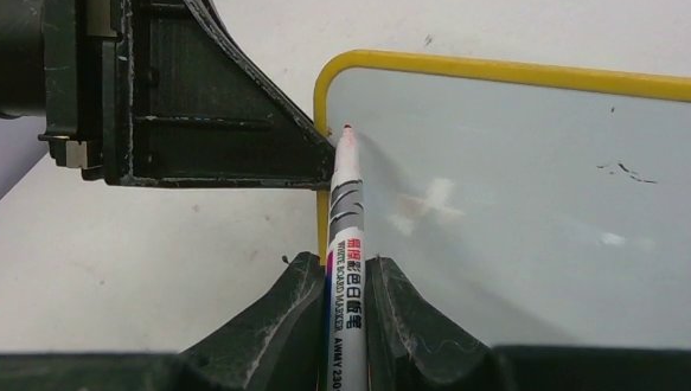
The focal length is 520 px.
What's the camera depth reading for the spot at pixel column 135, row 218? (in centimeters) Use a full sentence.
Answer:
Measured from the camera, the spot at pixel column 135, row 218 is 45.5 cm away.
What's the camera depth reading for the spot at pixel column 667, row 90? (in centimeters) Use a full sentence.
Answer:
Measured from the camera, the spot at pixel column 667, row 90 is 13.4 cm away.
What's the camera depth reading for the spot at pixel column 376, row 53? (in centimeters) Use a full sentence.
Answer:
Measured from the camera, the spot at pixel column 376, row 53 is 17.7 cm away.
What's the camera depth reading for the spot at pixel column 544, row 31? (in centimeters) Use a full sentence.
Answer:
Measured from the camera, the spot at pixel column 544, row 31 is 41.0 cm away.
